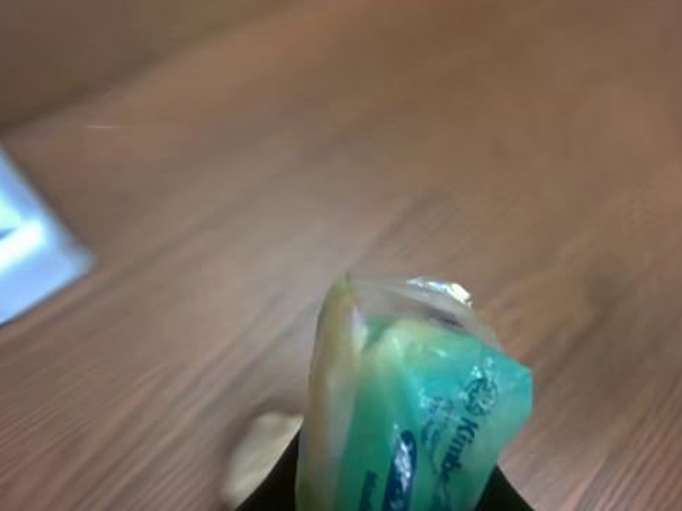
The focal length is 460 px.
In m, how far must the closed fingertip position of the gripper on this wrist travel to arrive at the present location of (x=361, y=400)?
0.03

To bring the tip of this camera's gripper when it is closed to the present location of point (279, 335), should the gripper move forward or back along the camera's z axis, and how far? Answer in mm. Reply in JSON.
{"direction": "forward", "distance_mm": 285}

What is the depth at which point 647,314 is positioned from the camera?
0.41 m

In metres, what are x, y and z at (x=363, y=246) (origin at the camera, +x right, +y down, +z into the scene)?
(0.020, -0.008, 0.404)

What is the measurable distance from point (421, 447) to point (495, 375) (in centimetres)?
1.6

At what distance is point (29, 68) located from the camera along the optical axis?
395 mm

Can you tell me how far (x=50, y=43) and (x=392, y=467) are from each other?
0.45 m

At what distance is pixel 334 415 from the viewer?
73mm

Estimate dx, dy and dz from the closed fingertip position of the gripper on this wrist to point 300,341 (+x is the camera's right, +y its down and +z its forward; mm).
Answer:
(-40, 36, 284)

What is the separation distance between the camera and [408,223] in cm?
41.3

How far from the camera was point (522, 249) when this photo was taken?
0.41 m

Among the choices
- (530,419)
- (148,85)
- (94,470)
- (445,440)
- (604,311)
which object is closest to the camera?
(445,440)

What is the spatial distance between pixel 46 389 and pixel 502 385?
383 mm

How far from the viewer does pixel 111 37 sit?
416 mm

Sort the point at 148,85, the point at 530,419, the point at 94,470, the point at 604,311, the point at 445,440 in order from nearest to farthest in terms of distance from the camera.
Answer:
the point at 445,440 → the point at 94,470 → the point at 530,419 → the point at 604,311 → the point at 148,85

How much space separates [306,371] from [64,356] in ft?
0.59

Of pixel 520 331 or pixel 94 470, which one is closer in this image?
pixel 94 470

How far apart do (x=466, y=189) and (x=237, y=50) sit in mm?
254

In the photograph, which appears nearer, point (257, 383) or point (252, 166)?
point (257, 383)

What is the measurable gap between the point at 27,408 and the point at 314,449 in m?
0.37

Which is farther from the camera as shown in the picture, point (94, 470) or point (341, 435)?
point (94, 470)

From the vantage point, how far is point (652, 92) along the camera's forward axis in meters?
0.47

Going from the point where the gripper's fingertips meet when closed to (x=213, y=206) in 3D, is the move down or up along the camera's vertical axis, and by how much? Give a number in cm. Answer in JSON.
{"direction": "up", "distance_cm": 7.6}

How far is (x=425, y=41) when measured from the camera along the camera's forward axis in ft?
1.53

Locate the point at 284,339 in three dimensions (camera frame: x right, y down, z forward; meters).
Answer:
(-0.044, 0.068, 0.378)

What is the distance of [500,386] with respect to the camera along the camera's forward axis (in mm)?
70

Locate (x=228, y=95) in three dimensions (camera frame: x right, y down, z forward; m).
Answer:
(-0.102, -0.146, 0.434)
